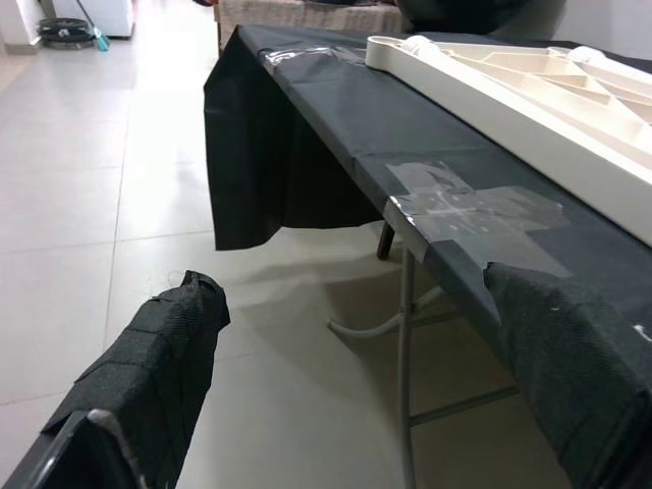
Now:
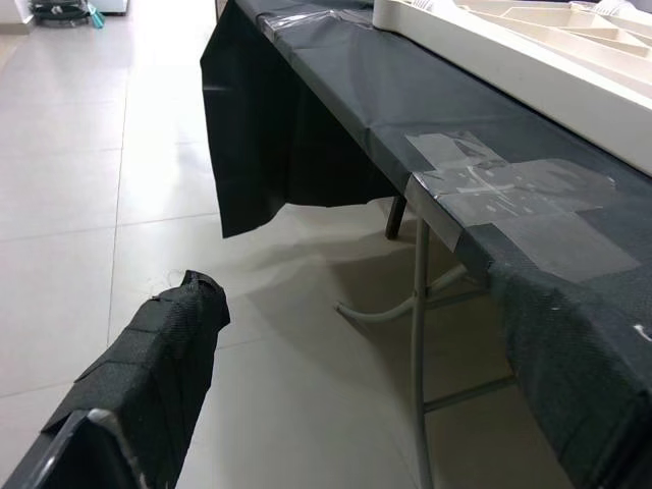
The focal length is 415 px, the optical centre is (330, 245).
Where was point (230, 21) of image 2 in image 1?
[233, 54]
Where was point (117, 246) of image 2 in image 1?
[115, 260]
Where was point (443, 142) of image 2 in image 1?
[419, 170]
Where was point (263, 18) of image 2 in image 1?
[264, 54]
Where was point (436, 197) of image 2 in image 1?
[408, 217]
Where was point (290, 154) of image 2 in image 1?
[286, 176]
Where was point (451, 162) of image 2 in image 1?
[424, 188]
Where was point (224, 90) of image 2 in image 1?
[225, 116]
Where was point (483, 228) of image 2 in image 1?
[445, 244]
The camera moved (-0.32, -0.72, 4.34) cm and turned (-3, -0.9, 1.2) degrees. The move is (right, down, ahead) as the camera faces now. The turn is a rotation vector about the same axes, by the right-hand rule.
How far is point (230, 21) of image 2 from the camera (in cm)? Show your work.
Match in image 1: (233, 54)
Lens distortion: small
With the camera's turn undone = (233, 54) rotated by (3, 0.9, -1.2) degrees = (233, 30)
Shift in y = 30 − 21 = 9 px, too small to triangulate
Depth ≈ 70.9 cm
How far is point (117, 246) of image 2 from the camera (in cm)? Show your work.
Match in image 1: (115, 260)
Lens distortion: small
With the camera's turn undone = (115, 260) rotated by (3, 0.9, -1.2) degrees = (124, 243)
Shift in x = 124 − 117 = 7 px, too small to triangulate
Depth ≈ 117.8 cm
